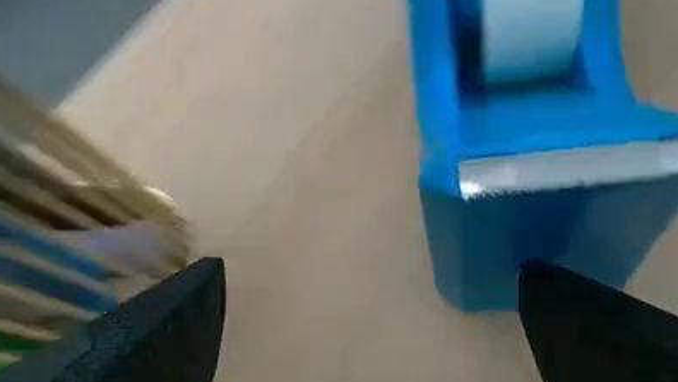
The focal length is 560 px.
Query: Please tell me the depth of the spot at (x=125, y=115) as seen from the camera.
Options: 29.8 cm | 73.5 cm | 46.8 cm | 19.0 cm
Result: 19.0 cm
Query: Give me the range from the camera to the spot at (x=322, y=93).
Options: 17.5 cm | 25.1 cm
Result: 17.5 cm
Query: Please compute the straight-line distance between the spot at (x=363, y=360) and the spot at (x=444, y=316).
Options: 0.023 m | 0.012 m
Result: 0.023 m
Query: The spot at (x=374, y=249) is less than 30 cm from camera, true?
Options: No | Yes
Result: Yes
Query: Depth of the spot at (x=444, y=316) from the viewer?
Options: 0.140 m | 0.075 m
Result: 0.140 m
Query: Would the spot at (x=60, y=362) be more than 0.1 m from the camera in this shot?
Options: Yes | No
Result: No
